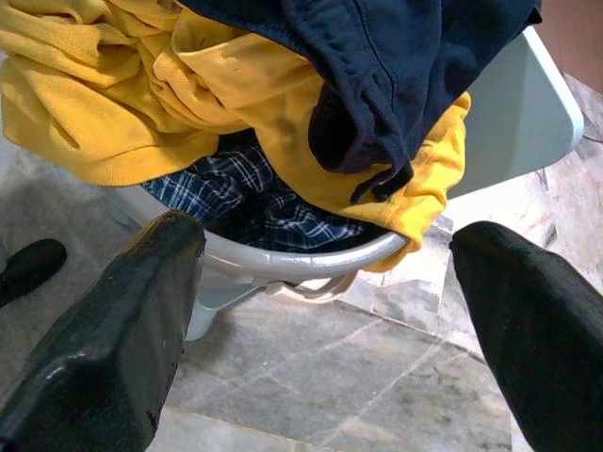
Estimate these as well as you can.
How much further from the lens than point (31, 52) is the blue plaid cloth located at (254, 199)? Report lengths in centimetres. Use a full sentence.
=> Subtracting the depth of point (31, 52) from that of the blue plaid cloth located at (254, 199) gives 10.1 centimetres.
I want to know how far point (471, 385) is from the camera. Report lengths in centimetres. Use a full sentence.
=> The distance between the camera and point (471, 385) comes out to 97.1 centimetres.
depth of point (71, 128)
Report lengths in centimetres. Use a full sentence.
=> The z-distance from the camera to point (71, 128) is 19.6 centimetres.
Find the distance between the blue plaid cloth located at (254, 199) and point (450, 157). Report lengths in centimetres. Use a full sentence.
=> The Euclidean distance from the blue plaid cloth located at (254, 199) to point (450, 157) measures 17.5 centimetres.
How far from point (152, 40) is point (8, 56)? Report lengths in centimetres. Use a full sentence.
=> Point (8, 56) and point (152, 40) sit about 7.2 centimetres from each other.
